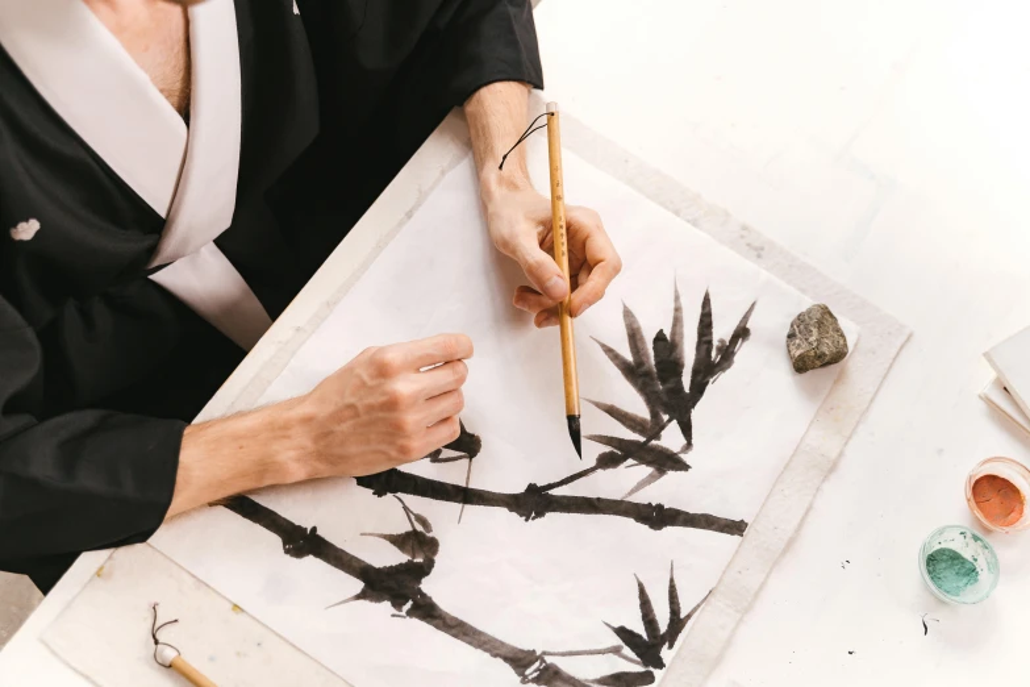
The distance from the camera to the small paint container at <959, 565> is 88.0 cm.
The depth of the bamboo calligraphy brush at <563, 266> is 89.5 cm.
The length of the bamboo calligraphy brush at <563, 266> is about 24.8 cm.
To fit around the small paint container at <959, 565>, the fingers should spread 5.8 cm.
